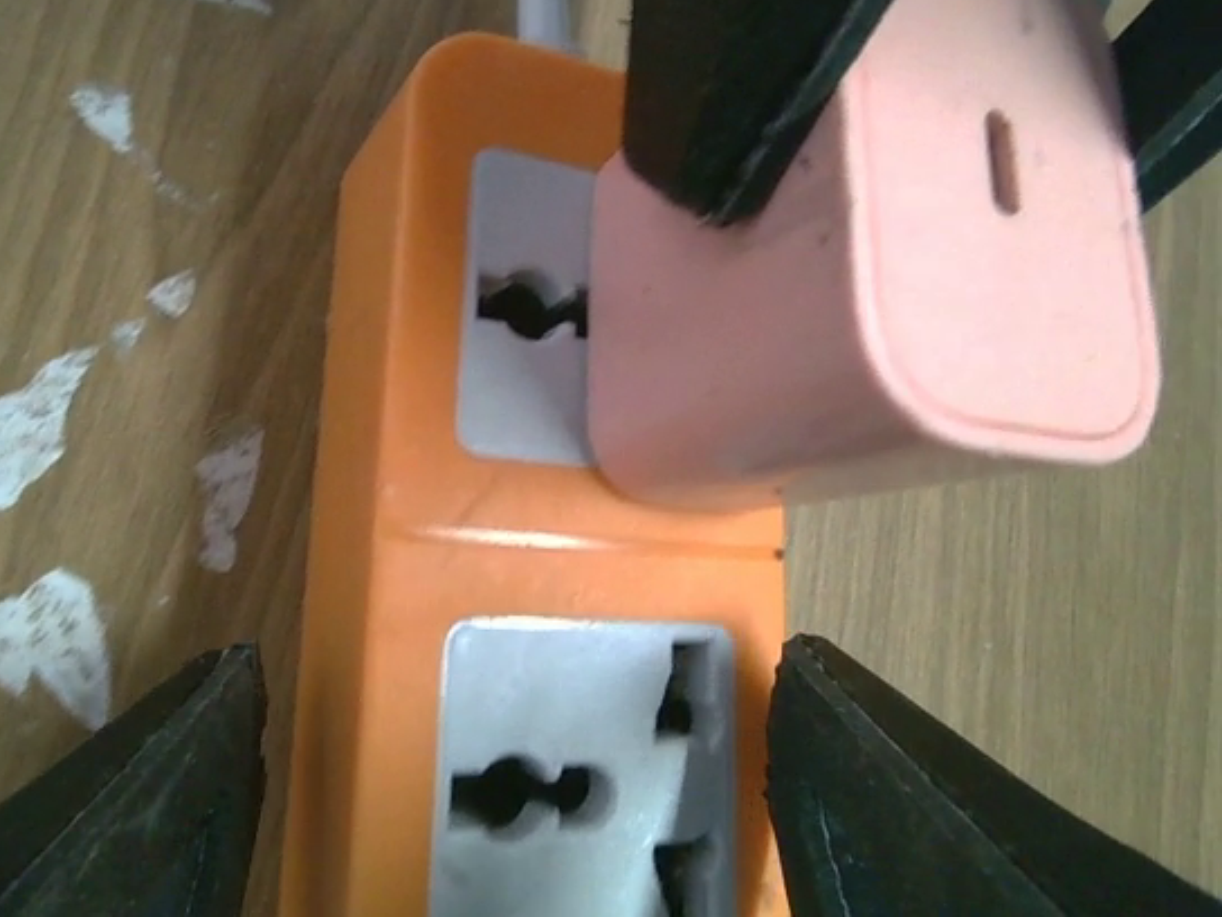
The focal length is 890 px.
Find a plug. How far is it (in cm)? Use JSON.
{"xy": [928, 315], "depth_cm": 5.6}
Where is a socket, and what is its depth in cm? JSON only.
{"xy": [585, 731], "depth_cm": 8.8}
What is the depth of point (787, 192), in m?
0.063
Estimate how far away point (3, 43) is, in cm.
11.0
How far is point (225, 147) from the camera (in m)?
0.118
